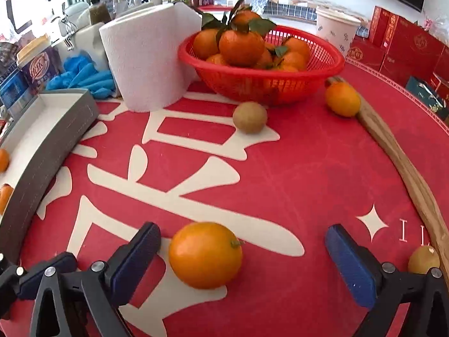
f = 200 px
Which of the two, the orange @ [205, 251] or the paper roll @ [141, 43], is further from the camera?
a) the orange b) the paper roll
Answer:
b
